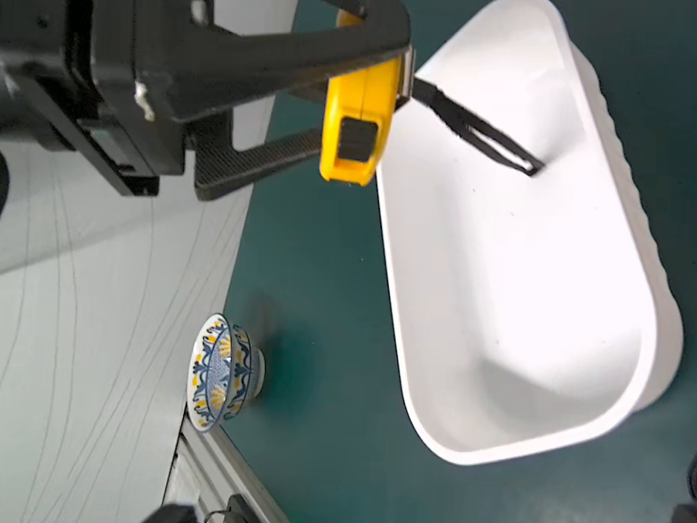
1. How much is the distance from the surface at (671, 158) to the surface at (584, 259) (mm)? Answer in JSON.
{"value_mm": 72}
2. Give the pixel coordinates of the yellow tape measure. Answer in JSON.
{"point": [356, 119]}
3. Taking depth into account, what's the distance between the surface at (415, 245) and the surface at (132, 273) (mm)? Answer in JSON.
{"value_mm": 463}
